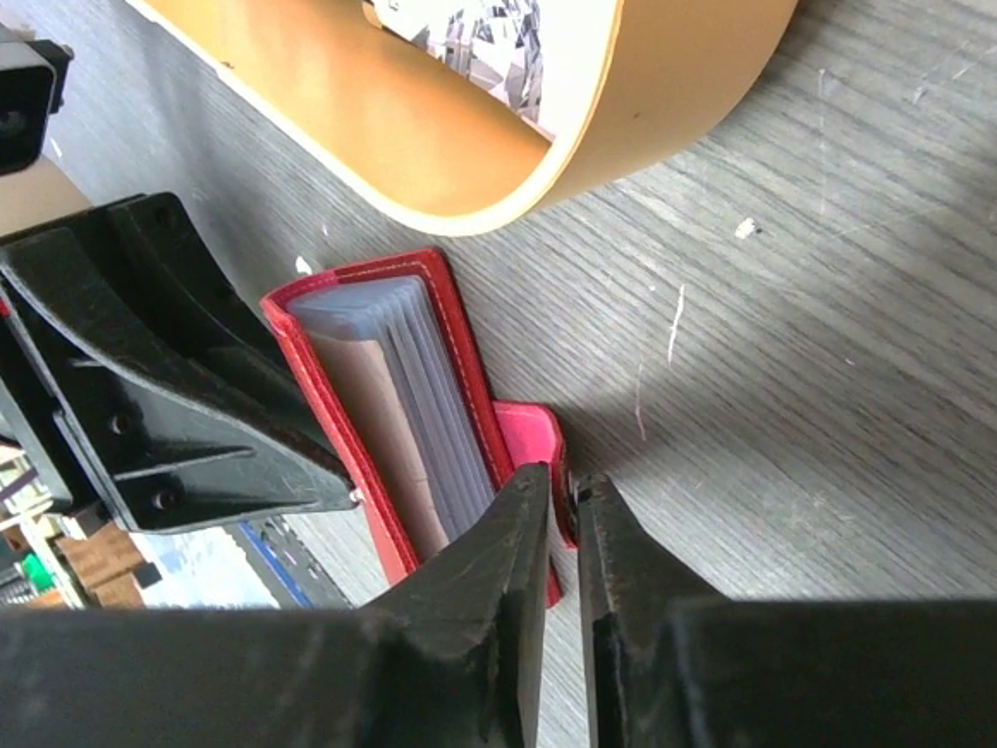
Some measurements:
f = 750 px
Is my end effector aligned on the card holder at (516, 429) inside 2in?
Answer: Yes.
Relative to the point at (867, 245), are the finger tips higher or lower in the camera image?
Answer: Lower.
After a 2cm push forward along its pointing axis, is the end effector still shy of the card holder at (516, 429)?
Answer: Yes.
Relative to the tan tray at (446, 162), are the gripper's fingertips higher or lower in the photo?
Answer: Lower.
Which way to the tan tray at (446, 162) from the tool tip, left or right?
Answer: Left.
